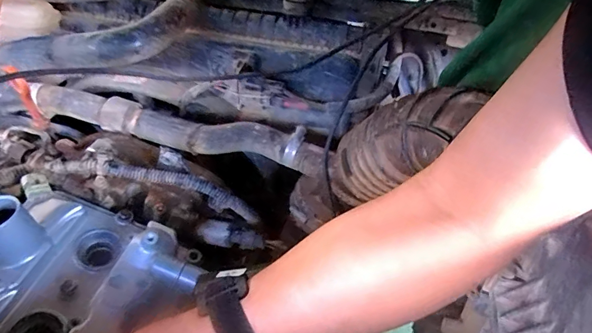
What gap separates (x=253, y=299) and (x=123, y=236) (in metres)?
0.214

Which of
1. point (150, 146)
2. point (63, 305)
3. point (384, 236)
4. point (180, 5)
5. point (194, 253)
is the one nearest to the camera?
point (384, 236)

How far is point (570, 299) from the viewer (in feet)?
0.707

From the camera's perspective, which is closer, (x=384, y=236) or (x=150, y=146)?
(x=384, y=236)

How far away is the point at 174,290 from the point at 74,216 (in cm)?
13.8

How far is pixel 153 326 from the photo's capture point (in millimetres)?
270

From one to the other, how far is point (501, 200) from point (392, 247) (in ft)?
0.211

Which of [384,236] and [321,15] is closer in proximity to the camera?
[384,236]

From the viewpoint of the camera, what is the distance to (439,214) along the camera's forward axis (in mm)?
228

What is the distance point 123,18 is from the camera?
1.907ft

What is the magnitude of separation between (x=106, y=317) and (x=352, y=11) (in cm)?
44.3

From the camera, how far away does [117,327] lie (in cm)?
31.5

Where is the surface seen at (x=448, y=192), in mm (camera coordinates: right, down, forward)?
(86, 15, 230)

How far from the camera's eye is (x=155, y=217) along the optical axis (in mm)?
421

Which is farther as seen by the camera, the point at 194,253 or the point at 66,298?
the point at 194,253

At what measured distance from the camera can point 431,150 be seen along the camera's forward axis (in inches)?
12.57

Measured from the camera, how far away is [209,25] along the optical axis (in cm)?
56.2

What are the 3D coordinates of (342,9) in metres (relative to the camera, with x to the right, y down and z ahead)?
(0.061, -0.205, 0.530)

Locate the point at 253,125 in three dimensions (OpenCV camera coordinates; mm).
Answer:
(-50, -48, 478)

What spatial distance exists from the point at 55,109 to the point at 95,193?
0.147m

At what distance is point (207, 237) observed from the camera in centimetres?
42.6

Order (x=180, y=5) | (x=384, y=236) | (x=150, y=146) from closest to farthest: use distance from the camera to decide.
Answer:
(x=384, y=236) < (x=150, y=146) < (x=180, y=5)

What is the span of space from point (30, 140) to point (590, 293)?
20.03 inches
